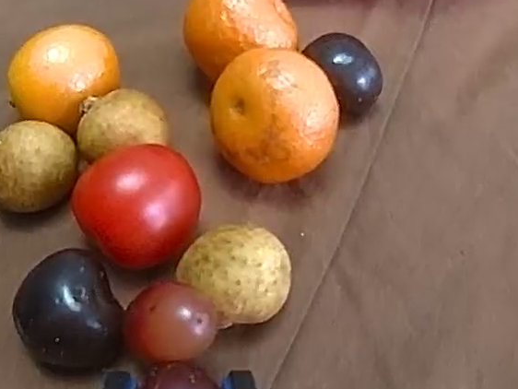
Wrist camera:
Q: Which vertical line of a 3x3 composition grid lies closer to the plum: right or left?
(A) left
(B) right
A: A
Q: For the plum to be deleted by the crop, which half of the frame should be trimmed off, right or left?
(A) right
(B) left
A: B
